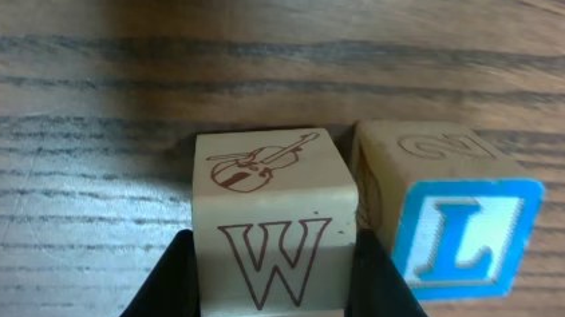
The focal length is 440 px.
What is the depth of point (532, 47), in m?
0.108
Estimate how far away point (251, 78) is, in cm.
10.0
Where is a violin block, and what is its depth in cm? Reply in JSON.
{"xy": [273, 186], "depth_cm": 7.7}
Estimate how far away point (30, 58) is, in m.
0.091
